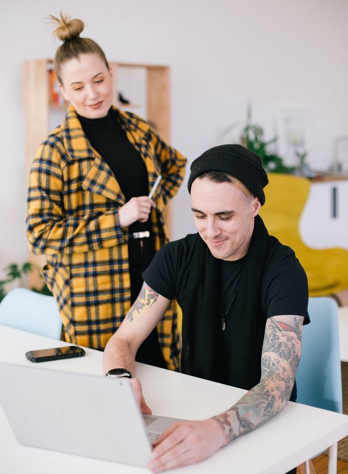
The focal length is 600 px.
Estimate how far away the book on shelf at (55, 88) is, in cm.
390.4
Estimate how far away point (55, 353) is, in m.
1.777
